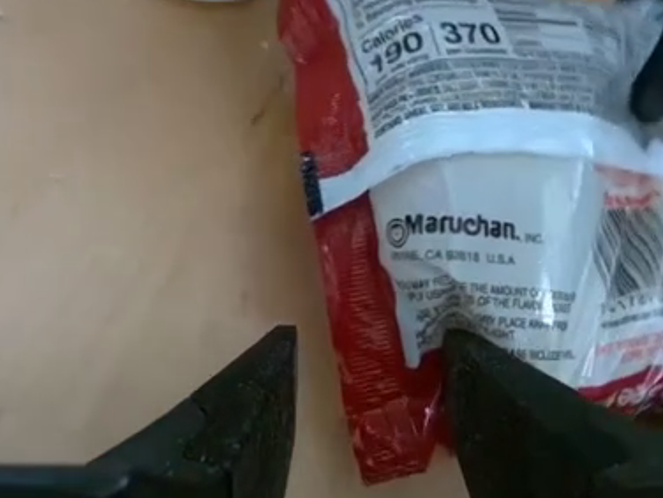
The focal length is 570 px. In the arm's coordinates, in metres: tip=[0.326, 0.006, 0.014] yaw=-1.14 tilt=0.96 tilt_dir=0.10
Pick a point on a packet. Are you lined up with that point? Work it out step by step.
Packet: at (535, 223)
Where the gripper would land if it went straight down: (368, 347)
Offset right in the image ≈ 0.020 m
Offset up in the image ≈ 0.017 m
Image right, in the arm's axes = (cos(yaw), sin(yaw)) = (cos(-1.14), sin(-1.14)) = (0.418, -0.909)
Image up, in the arm's axes = (-sin(yaw), cos(yaw)) = (0.909, 0.418)
Move = offset right * image right + offset up * image up = 0.020 * (0.418, -0.909) + 0.017 * (0.909, 0.418) = (0.024, -0.011) m
Target = tip + move = (0.326, 0.006) + (0.024, -0.011) = (0.350, -0.005) m
Distance to move = sqrt(0.024^2 + (-0.011)^2) = 0.026 m
Lined up (within 0.02 m)? 0.026 >= 0.02, so no
